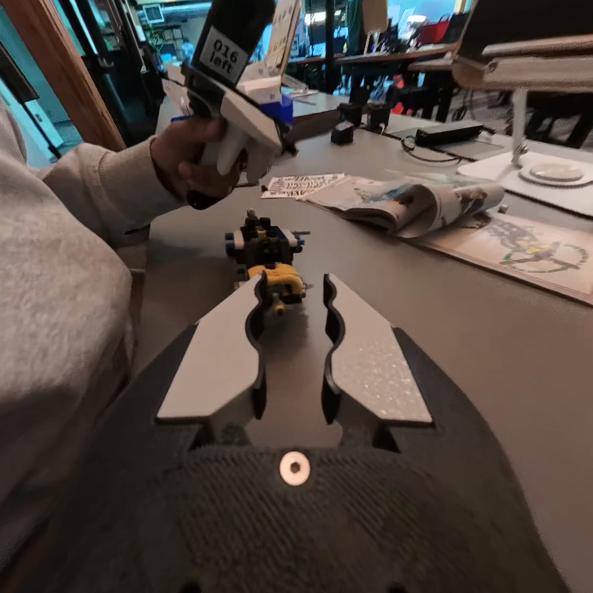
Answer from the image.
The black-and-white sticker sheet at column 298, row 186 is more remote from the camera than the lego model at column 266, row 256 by 24 cm.
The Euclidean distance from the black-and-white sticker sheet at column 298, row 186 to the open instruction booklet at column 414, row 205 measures 23 cm.
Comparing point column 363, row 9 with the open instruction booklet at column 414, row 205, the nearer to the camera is the open instruction booklet at column 414, row 205.
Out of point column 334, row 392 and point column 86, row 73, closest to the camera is point column 334, row 392.
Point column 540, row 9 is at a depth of 28 cm.
